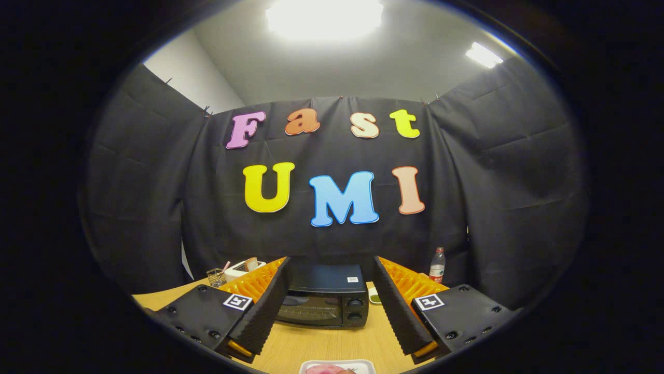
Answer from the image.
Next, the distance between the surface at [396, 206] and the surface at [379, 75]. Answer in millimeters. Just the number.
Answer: 2337
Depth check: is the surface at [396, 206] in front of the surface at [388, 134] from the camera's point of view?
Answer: yes
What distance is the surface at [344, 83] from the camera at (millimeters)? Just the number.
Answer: 2110
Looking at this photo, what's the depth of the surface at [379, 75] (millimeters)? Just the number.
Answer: 1875
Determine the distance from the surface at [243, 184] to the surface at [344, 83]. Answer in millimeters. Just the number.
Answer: 2333
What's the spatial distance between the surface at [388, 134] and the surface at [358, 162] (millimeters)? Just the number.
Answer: 334
